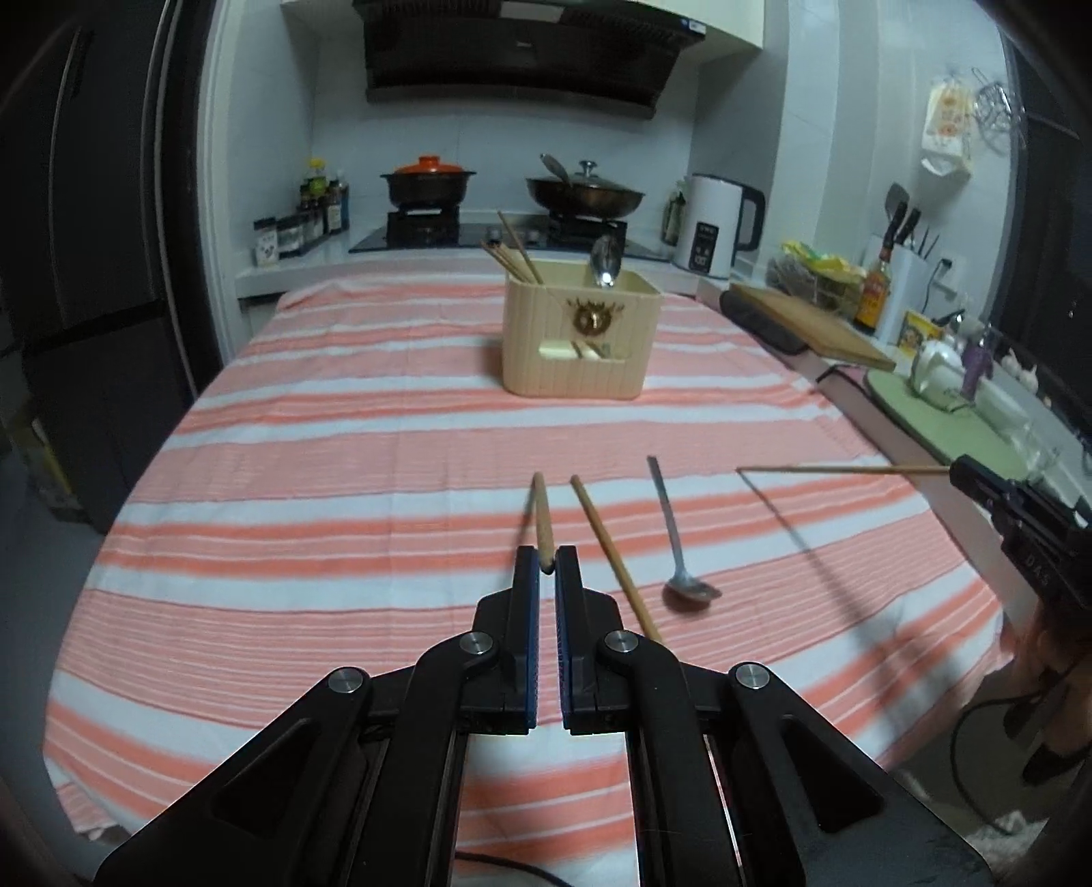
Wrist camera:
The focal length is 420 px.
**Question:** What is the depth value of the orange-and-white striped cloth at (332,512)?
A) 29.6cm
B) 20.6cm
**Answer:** A) 29.6cm

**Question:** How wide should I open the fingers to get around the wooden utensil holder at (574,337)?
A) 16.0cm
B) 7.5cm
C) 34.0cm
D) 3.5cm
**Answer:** A) 16.0cm

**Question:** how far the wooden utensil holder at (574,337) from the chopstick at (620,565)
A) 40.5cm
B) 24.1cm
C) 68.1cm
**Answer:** B) 24.1cm

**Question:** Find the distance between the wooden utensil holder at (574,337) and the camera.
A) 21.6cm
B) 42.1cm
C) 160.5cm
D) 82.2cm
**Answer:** B) 42.1cm

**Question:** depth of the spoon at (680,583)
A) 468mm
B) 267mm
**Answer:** B) 267mm

